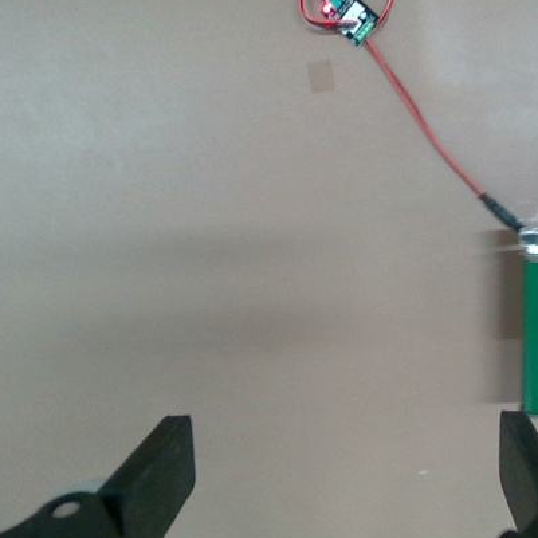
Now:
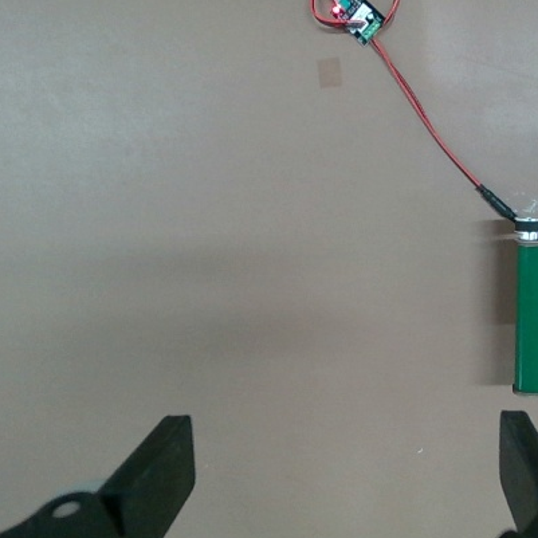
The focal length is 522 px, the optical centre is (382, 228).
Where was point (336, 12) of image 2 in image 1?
[326, 12]
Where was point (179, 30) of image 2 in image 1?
[160, 33]
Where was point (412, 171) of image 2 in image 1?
[410, 179]
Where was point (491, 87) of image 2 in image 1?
[493, 89]
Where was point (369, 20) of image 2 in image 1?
[362, 20]
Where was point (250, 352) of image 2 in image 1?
[242, 371]
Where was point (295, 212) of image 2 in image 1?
[287, 225]
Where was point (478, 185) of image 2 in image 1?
[480, 193]
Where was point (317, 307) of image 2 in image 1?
[312, 324]
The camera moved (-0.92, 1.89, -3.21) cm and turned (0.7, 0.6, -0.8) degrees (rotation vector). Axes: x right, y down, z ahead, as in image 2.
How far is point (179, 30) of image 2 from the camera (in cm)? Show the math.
Match in image 1: (160, 33)
Lens distortion: small
Without the rotation = (160, 33) rotated by (-0.7, -0.6, 0.8) degrees = (157, 36)
Disparity in x = 157 - 179 = -22 px
Pixels from centre = 157 - 382 = -225 px
Depth = (focal length * move right - pixels from centre * move ahead) / disparity = (522 * (-0.92) - (-225) * (-3.21)) / (-22) = (-480.24 - 722.25) / (-22) = -1202.49 / (-22) = 54.7 cm
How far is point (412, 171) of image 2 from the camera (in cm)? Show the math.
Match in image 1: (410, 179)
Lens distortion: small
Without the rotation = (410, 179) rotated by (-0.7, -0.6, 0.8) degrees = (405, 186)
Disparity in y = 186 - 171 = 15 px
Pixels from centre = 186 - 228 = -42 px
Depth = (focal length * move down - pixels from centre * move ahead) / disparity = (522 * 1.89 - (-42) * (-3.21)) / 15 = (986.58 - 134.82) / 15 = 851.76 / 15 = 56.8 cm
